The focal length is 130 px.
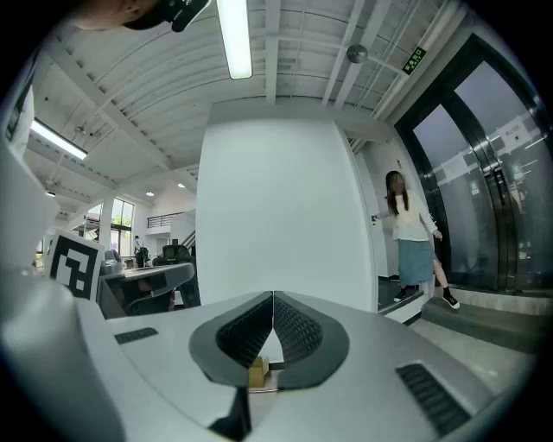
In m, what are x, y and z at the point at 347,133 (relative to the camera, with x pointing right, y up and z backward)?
(0.836, 1.052, -1.245)

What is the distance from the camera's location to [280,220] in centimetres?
100.0

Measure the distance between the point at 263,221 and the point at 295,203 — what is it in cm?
28.7

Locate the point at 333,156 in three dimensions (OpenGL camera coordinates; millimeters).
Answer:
(553, 638, -1122)

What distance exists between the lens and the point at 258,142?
1.093 meters

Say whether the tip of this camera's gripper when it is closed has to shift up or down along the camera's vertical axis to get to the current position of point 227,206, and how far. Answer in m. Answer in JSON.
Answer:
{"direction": "up", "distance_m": 0.180}

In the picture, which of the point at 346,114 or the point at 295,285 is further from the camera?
the point at 346,114

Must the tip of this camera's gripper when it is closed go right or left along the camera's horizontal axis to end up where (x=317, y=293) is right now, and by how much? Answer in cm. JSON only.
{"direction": "right", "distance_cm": 33.1}

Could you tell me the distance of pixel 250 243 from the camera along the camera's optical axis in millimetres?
961

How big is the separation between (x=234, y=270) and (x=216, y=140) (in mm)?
1198

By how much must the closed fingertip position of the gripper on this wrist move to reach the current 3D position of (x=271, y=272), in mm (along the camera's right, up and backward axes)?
(-29, -318, -832)

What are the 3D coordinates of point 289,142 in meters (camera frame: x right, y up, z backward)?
(0.126, 0.765, -1.115)

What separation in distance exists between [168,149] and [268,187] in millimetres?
1930

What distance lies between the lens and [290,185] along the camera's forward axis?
41.30 inches

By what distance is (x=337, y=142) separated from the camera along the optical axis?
1152 mm

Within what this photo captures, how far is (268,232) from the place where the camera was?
981 mm

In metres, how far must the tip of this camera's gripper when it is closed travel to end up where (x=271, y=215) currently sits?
0.903

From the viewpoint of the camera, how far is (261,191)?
3.365 ft

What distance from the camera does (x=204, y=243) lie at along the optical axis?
94.1 centimetres

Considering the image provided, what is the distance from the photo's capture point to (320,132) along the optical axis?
1.160 metres

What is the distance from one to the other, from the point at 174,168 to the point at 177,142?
0.448 meters

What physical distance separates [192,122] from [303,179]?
162.8 centimetres

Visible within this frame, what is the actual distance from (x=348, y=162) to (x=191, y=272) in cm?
140.9
